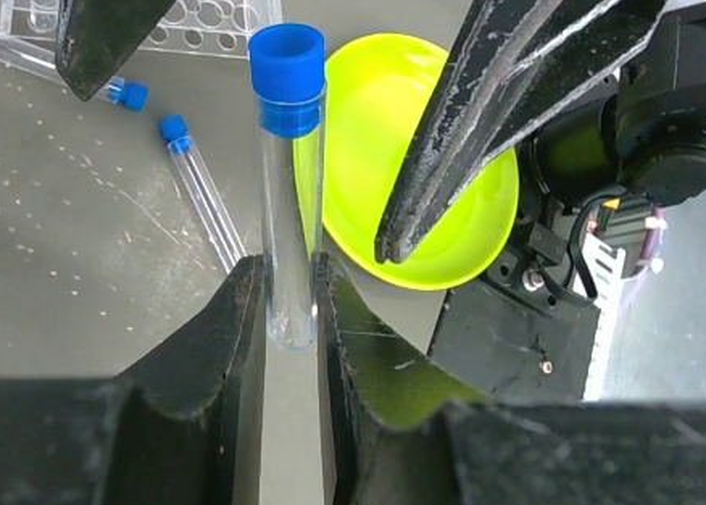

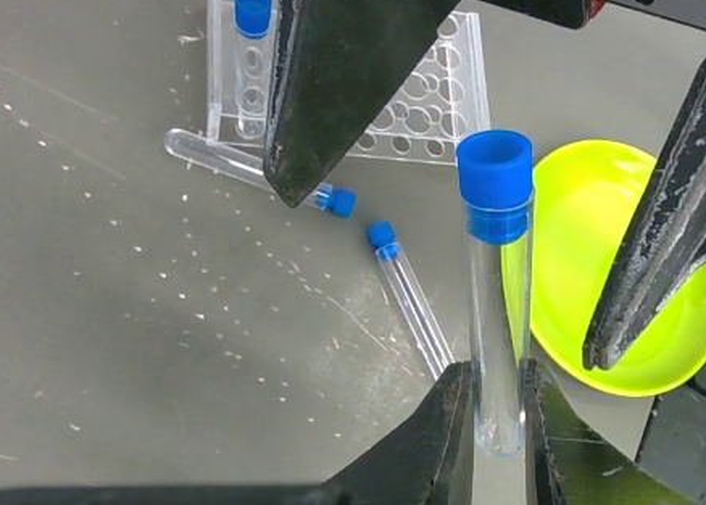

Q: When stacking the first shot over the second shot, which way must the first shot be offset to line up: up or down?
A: down
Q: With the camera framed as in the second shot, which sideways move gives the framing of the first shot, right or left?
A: right
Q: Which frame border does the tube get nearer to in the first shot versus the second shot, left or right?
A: left
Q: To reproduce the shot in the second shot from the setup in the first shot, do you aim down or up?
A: up
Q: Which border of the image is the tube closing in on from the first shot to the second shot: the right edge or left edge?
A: right edge
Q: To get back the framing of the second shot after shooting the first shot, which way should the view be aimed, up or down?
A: up
